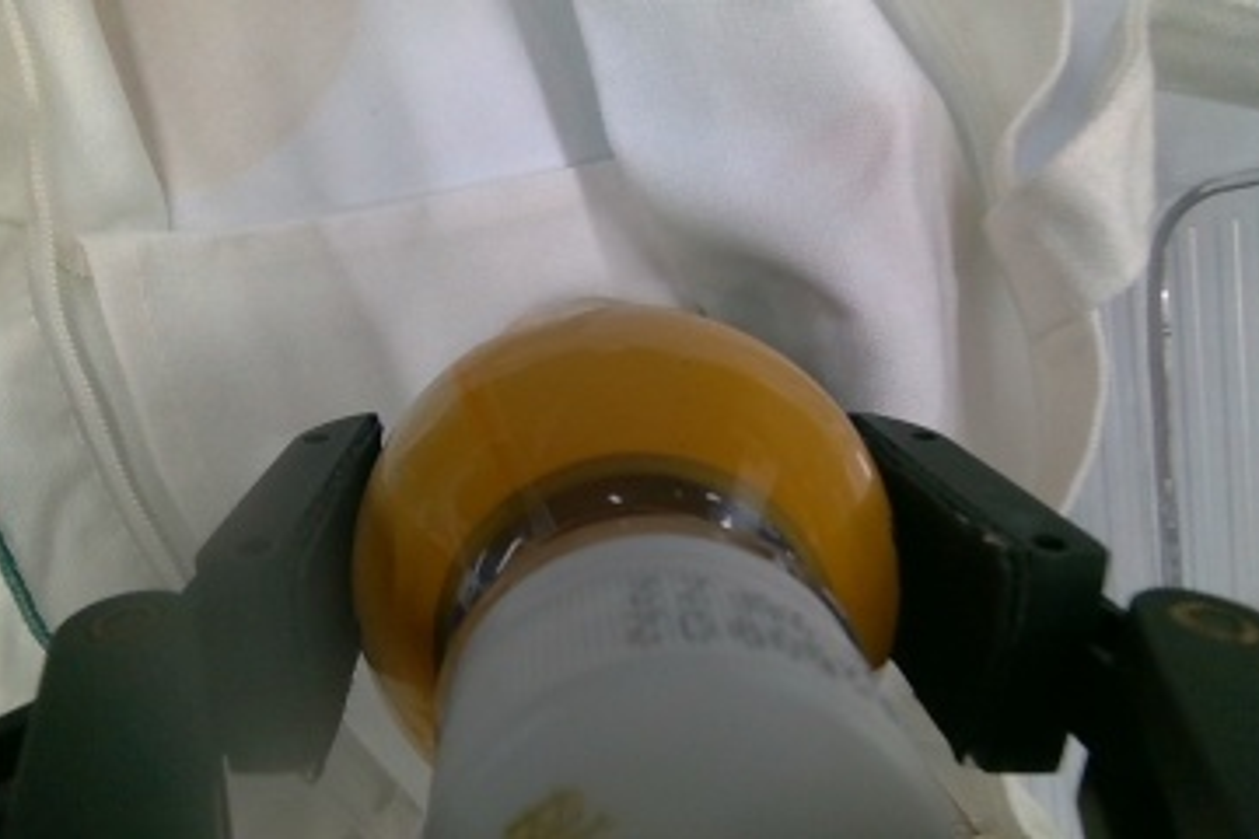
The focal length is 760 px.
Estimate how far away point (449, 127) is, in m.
0.196
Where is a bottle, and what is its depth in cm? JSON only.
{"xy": [627, 568], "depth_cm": 6.4}
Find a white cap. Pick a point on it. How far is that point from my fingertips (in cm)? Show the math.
Where the fingertips would meet: at (601, 463), depth ≈ 11.2 cm
White cap: at (662, 707), depth ≈ 5.2 cm
Ahead = object depth − fingertip depth = 5.2 − 11.2 = -6.0 cm
Right of the fingertips ≈ -0.1 cm
Down from the fingertips ≈ 1.3 cm
Total distance = √(ahead² + right² + down²) = √((-6.0)² + (-0.1)² + 1.3²) = 6.1 cm
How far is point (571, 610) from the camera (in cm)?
6.1
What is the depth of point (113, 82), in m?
0.170
